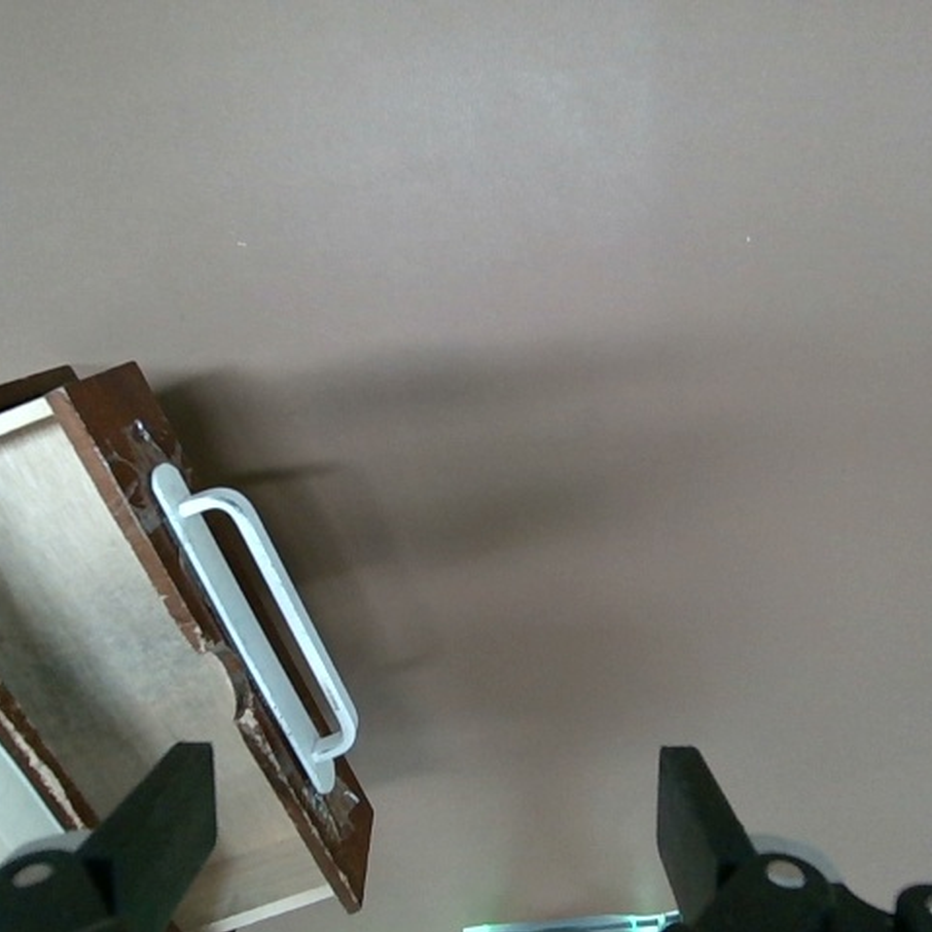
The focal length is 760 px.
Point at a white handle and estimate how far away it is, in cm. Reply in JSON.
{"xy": [318, 750], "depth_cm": 43.1}
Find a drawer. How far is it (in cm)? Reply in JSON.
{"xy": [49, 582], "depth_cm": 43.5}
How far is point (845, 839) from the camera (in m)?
0.660
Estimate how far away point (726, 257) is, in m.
0.497
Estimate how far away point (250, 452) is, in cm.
54.1
